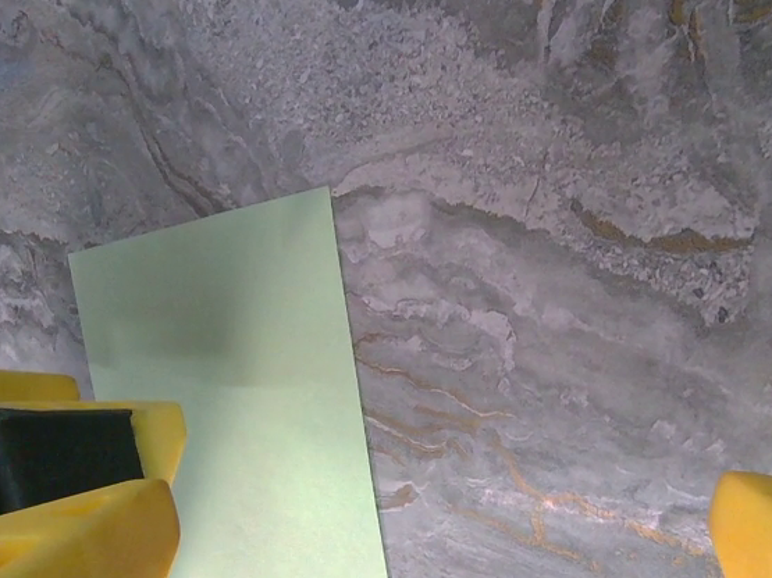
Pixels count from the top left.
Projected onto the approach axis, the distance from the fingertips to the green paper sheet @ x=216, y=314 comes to 12.9 cm.
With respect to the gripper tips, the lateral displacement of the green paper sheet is 9.2 cm left.
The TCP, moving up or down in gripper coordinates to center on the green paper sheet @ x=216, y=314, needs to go 2.9 cm down.
